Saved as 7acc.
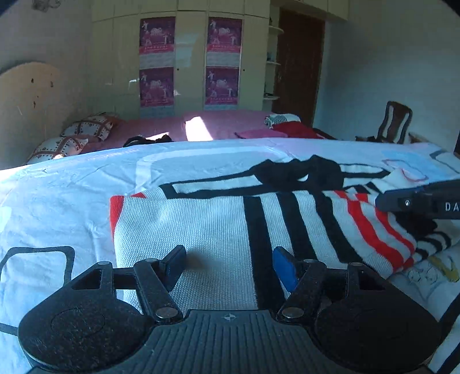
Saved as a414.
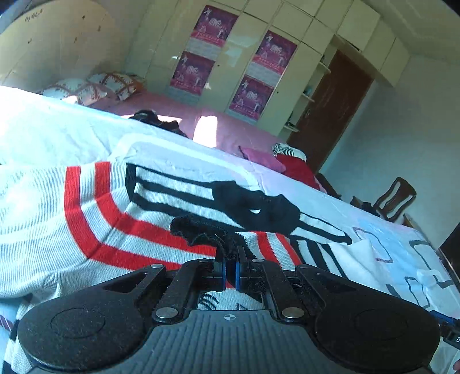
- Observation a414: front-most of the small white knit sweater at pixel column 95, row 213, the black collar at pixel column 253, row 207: The small white knit sweater
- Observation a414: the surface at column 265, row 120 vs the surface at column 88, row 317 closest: The surface at column 88, row 317
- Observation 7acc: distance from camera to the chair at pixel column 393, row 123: 1.84 metres
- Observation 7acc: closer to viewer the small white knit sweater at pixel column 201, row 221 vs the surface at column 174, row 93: The small white knit sweater at pixel column 201, row 221
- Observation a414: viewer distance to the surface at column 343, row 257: 0.27 metres
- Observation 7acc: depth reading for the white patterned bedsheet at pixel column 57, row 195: 0.23 metres
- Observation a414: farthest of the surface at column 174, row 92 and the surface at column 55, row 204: The surface at column 174, row 92
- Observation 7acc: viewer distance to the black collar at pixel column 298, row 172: 0.29 metres
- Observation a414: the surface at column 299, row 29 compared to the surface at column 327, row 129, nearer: The surface at column 299, row 29
